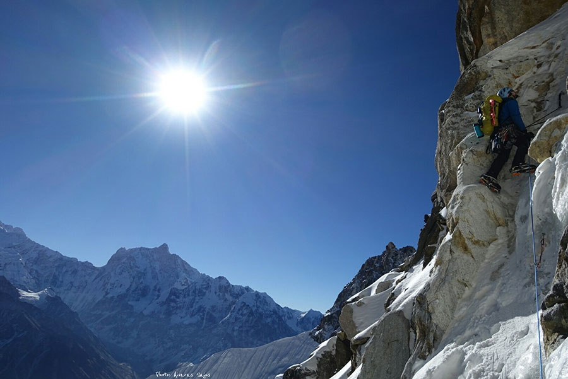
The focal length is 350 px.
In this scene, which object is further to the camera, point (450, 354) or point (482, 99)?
point (482, 99)

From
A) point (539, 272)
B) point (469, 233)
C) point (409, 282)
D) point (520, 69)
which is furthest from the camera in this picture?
point (409, 282)

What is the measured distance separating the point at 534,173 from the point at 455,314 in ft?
13.6

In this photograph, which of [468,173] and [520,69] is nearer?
[468,173]

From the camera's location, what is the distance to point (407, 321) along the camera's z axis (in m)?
11.9

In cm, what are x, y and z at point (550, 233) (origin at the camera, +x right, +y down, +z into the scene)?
(555, 91, 724)

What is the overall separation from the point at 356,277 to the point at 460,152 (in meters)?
59.5

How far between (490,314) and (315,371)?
22.4 metres

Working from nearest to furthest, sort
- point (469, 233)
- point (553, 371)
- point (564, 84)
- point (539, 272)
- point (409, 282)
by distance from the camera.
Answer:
point (553, 371), point (539, 272), point (469, 233), point (564, 84), point (409, 282)

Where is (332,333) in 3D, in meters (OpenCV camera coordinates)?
(7.20, 21.28, 51.16)

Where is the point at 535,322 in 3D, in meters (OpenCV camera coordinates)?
(4.55, 2.41, 6.29)

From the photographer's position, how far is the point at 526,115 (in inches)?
465

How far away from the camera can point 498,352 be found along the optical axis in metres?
6.43

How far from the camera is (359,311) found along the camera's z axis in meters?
21.2

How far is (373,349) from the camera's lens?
1253cm

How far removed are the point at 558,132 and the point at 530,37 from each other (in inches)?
320

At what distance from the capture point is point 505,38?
1702cm

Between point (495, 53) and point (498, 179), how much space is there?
750cm

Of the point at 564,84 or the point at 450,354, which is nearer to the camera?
the point at 450,354

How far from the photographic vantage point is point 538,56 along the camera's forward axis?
43.8 ft

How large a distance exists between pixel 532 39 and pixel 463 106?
3.39 meters

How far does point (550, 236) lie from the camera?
7195 mm

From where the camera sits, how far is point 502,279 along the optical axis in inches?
315
